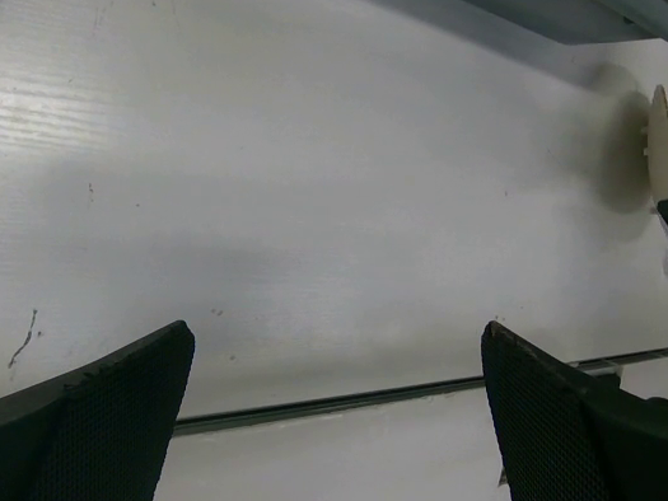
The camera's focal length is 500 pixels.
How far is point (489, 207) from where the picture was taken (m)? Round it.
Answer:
roughly 0.49 meters
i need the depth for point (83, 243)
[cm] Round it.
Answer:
roughly 33 centimeters
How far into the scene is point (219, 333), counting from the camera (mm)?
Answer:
roughly 384 millimeters
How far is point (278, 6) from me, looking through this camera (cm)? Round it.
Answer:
roughly 37 centimeters
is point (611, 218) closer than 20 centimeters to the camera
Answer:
no
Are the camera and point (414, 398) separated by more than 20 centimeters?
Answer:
yes
